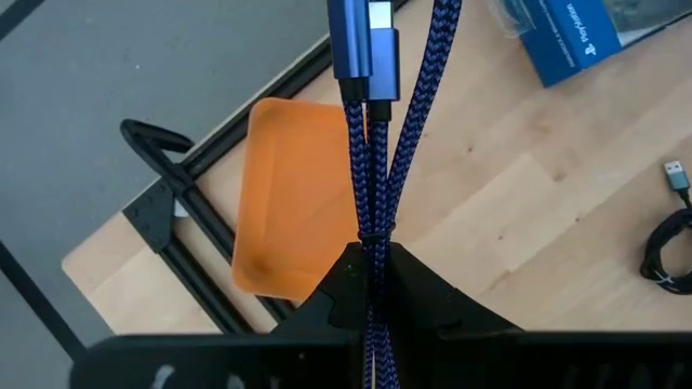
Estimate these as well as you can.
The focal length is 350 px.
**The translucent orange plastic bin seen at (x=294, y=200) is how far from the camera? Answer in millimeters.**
around 391 mm

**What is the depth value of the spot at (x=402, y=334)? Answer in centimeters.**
around 8.4 cm

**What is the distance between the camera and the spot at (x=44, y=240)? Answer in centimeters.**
around 127.9 cm

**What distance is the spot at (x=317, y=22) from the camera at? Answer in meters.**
around 1.180 m

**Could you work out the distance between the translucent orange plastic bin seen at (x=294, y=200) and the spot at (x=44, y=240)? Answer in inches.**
around 54.9 in

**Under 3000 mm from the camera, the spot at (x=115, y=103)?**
yes

